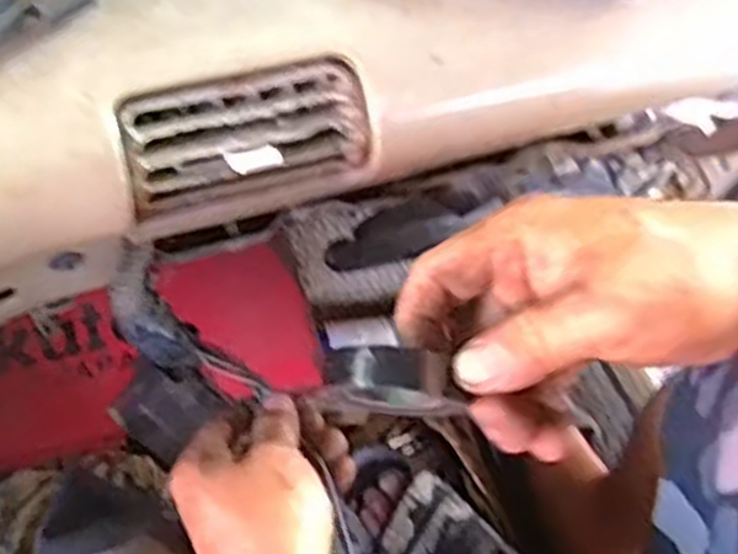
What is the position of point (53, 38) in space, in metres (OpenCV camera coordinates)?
(-0.129, -0.098, 0.355)

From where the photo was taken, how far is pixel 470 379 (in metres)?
0.383

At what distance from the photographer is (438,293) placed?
39.1 cm

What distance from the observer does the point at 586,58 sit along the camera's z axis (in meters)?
0.428

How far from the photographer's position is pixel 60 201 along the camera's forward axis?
13.43 inches

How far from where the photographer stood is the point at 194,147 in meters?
0.370

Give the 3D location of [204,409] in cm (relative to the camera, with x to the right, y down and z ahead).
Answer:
(-10.3, 8.2, 56.8)

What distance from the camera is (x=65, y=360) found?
2.587 feet

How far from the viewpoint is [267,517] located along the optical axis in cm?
44.9

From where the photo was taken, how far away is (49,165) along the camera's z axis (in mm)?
338

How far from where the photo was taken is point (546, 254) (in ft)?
1.247

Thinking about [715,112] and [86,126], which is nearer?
[86,126]

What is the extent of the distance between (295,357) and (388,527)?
0.161 m

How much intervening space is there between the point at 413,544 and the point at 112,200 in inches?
20.74

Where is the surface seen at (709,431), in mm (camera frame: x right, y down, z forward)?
(170, 79, 539)

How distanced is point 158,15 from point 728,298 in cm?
24.2

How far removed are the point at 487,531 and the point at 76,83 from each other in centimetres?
59.3

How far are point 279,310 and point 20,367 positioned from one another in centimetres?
23.8

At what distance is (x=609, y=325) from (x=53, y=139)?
8.61 inches
